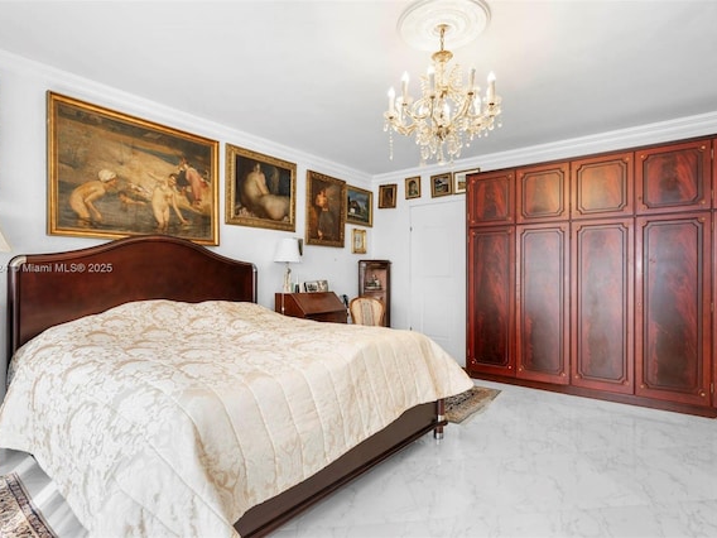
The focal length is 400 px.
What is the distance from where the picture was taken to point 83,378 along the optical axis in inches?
65.8

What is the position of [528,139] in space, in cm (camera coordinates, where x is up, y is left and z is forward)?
(138, -181, 430)

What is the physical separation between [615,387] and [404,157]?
130 inches

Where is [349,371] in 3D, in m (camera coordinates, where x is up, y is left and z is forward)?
(-0.52, 0.05, 2.04)

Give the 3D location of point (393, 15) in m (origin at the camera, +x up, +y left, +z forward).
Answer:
(1.39, -0.19, 2.21)

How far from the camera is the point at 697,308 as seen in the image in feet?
10.7

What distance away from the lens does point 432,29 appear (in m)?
2.26

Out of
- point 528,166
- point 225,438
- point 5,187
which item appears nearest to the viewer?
point 225,438

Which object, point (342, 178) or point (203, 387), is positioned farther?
point (342, 178)

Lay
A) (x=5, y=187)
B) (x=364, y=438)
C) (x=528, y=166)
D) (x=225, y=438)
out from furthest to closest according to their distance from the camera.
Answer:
(x=528, y=166)
(x=5, y=187)
(x=364, y=438)
(x=225, y=438)

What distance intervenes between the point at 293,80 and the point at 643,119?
3216mm

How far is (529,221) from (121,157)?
12.2ft

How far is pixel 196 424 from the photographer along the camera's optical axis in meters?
1.34

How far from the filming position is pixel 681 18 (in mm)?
2255

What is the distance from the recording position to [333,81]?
2.99m

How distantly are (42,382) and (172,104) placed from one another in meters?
2.46

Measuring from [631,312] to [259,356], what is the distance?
325 centimetres

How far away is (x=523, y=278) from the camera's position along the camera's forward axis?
4052 mm

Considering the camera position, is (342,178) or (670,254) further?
(342,178)

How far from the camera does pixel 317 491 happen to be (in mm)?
1907

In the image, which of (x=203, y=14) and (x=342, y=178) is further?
(x=342, y=178)

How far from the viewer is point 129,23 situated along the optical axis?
2299mm

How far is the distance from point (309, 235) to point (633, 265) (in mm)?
3321
